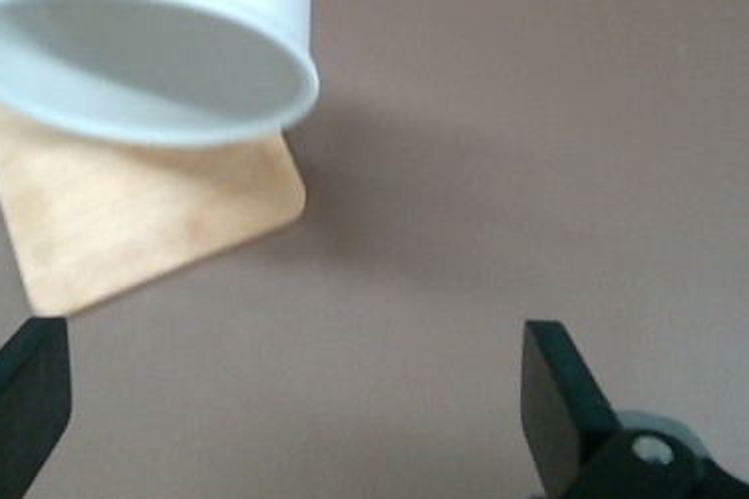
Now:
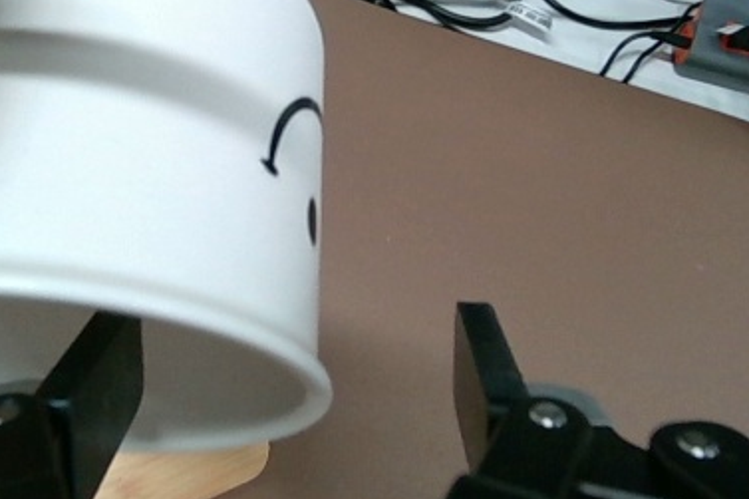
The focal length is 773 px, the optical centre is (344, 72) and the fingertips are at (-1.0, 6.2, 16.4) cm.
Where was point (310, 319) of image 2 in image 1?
[302, 26]
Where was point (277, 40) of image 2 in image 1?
out of view
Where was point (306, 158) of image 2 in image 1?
out of view
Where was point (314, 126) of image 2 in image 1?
out of view
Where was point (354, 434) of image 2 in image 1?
[376, 190]
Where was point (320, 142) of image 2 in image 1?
out of view
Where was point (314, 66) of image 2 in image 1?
out of view
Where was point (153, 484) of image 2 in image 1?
[217, 222]
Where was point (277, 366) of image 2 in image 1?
[279, 53]
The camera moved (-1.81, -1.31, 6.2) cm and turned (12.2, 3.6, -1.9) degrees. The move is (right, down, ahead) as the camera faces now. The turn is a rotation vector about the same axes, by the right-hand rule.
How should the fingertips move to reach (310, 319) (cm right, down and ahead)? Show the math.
In image 1: (302, 26)
Lens distortion: small
Corrected for the turn = (302, 26) rotated by (-12.2, -3.6, 1.9) degrees = (251, 190)
Parallax in y = 190 − 319 = -129 px
Pixels from centre = 190 − 72 = 118 px
Depth = (focal length × move down − pixels from centre × move ahead) ÷ parallax = (773 × (-1.31) − 118 × 6.2) ÷ (-129) = (-1012.63 − 731.6) ÷ (-129) = -1744.23 ÷ (-129) = 13.5 cm
Right of the camera = (x − centre x) × depth ÷ focal length = (310 − 344) × 13.5 ÷ 773 = -0.6 cm
Down from the camera = (y − centre y) × depth ÷ focal length = (319 − 72) × 13.5 ÷ 773 = 4.3 cm
From the fingertips = (right, down, depth) − fingertips = (-0.6, 4.3, 13.5) − (-1.0, 6.2, 16.4) = (0.4, -1.9, -2.9) cm
Between the fingers? no
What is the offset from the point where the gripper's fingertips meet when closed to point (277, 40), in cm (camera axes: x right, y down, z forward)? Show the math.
In image 1: out of view, so can't triangulate
Estimated depth ≈ 14.9 cm
Right of the camera = (x − centre x) × depth ÷ focal length = (277 − 344) × 14.9 ÷ 773 = -1.3 cm
Down from the camera = (y − centre y) × depth ÷ focal length = (40 − 72) × 14.9 ÷ 773 = -0.6 cm
From the fingertips = (right, down, depth) − fingertips = (-1.3, -0.6, 14.9) − (-1.0, 6.2, 16.4) = (-0.3, -6.8, -1.5) cm
Between the fingers? no
